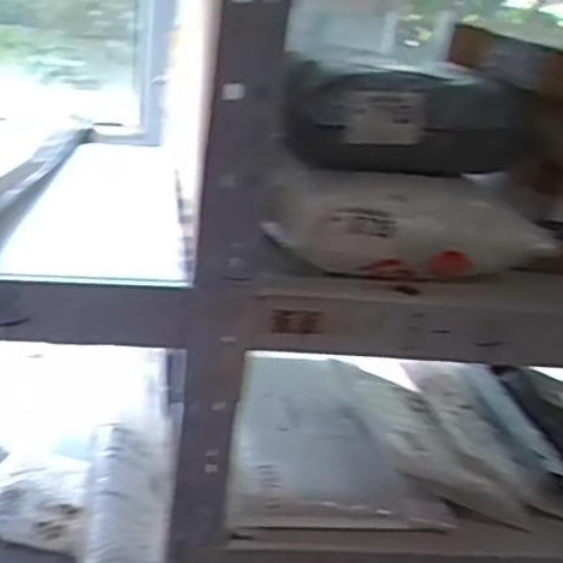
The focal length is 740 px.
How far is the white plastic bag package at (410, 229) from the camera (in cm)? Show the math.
Endpoints: (262, 226), (559, 243)
Real size ≈ 23.0 cm
Apparent size = √((559 - 262)² + (243 - 226)²) = 297 px
Depth = focal length × real size / apparent size = 740 × 23.0 / 297 = 57.3 cm
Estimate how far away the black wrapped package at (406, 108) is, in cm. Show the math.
Endpoints: (282, 109), (529, 134)
Real size ≈ 19.1 cm
Apparent size = √((529 - 282)² + (134 - 109)²) = 248 px
Depth = focal length × real size / apparent size = 740 × 19.1 / 248 = 57.0 cm
